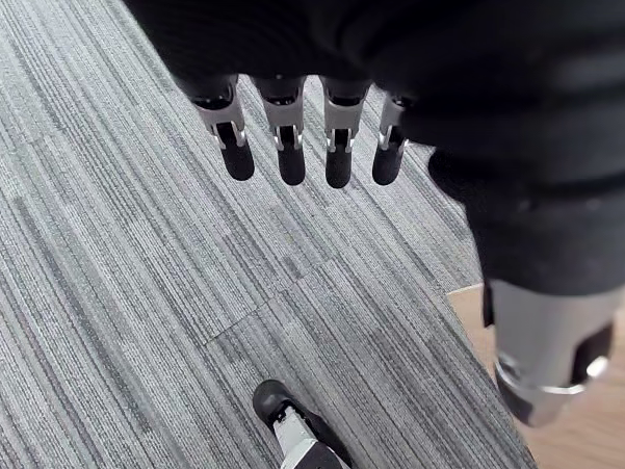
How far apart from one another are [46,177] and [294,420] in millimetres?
577

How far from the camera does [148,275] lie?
0.544m

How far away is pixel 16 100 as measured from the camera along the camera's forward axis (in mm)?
610

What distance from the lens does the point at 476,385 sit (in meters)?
0.557

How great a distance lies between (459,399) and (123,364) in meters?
0.557

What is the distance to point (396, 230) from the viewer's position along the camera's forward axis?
636 millimetres

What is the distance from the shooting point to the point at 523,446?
533mm

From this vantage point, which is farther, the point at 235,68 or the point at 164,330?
the point at 164,330

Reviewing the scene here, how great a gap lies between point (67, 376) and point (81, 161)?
0.358 metres

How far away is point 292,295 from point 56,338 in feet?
1.180

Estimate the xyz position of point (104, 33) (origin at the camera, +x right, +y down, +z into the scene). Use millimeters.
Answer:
(-427, -414, 682)

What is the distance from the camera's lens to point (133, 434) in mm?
472

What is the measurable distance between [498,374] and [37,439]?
0.619m

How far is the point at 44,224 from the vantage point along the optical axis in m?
0.548

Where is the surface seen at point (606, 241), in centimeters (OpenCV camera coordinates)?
(4.2, 0.1, 4.3)

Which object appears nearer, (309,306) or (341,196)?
(309,306)

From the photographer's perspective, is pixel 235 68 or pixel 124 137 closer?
pixel 235 68

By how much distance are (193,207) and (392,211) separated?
386 mm

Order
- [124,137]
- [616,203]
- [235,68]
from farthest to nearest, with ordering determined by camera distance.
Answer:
[124,137], [235,68], [616,203]

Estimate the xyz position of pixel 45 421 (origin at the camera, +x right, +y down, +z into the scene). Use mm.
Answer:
(-376, 264, 461)

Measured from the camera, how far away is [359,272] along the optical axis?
595 mm

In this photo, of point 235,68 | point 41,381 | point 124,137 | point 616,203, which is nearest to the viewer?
point 616,203

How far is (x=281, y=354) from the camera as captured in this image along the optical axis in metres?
0.532
